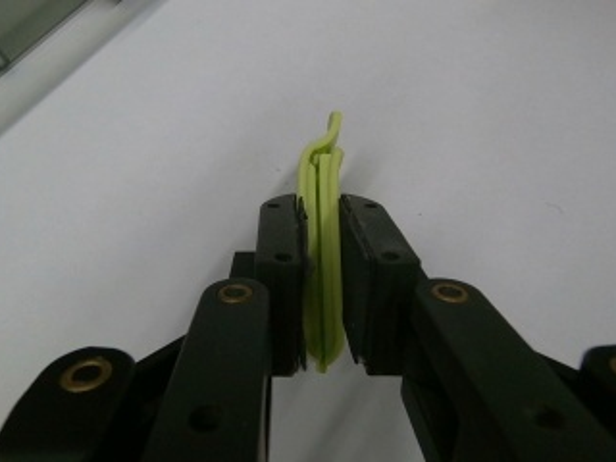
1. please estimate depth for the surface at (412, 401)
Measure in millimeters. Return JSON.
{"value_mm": 79}
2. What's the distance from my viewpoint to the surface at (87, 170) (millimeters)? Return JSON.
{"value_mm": 133}
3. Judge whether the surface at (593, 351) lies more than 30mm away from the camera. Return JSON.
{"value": true}
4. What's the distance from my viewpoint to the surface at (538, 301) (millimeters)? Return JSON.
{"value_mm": 122}
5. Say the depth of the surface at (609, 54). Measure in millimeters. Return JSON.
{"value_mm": 156}
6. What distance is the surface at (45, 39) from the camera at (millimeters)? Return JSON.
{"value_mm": 152}
